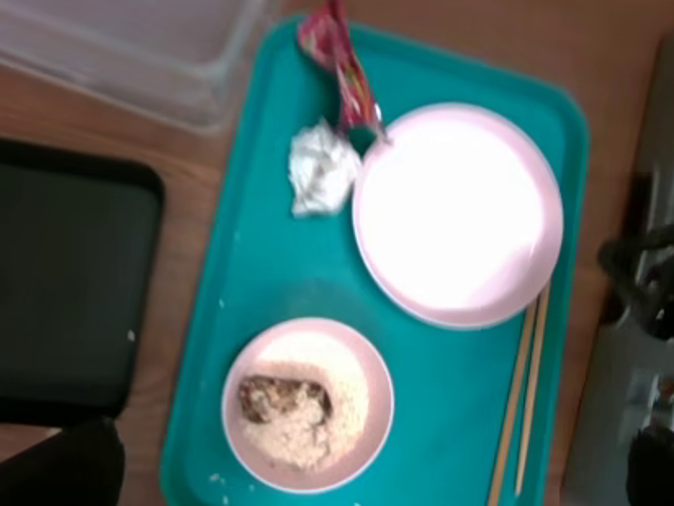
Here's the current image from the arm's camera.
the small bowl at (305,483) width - 0.124 m
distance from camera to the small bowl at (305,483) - 0.378 m
